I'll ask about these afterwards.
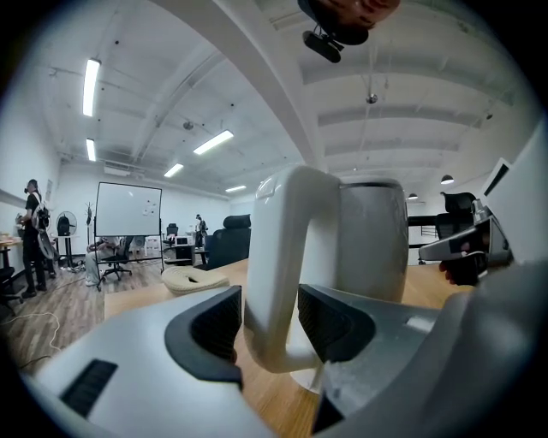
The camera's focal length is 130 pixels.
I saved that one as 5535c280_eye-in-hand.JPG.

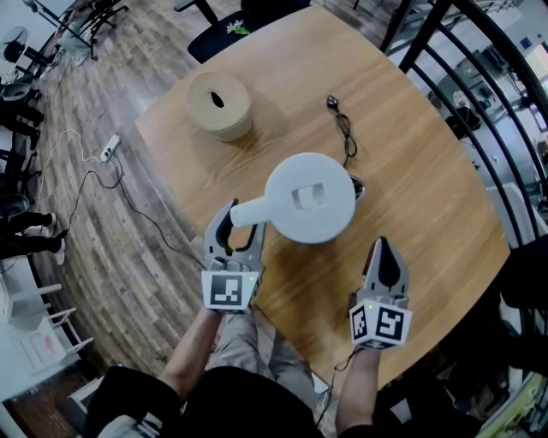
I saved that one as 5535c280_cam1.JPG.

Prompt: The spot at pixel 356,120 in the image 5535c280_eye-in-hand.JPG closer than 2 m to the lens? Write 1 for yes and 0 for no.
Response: 0

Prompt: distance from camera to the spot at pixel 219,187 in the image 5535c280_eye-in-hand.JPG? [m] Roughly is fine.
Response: 6.4 m

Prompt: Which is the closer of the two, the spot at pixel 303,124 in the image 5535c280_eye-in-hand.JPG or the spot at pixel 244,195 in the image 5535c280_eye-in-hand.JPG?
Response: the spot at pixel 303,124 in the image 5535c280_eye-in-hand.JPG

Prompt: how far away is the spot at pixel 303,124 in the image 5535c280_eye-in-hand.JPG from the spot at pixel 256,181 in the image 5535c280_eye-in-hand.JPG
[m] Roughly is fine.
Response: 5.2 m

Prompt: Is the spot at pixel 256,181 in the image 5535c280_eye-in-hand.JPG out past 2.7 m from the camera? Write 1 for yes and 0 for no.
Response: 1

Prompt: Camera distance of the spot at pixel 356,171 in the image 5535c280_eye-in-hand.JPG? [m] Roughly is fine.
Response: 4.9 m

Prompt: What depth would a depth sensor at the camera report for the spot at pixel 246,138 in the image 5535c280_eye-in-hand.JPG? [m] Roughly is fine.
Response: 3.6 m

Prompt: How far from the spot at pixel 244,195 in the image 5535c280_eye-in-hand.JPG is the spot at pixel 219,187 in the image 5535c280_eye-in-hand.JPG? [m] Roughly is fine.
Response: 1.4 m

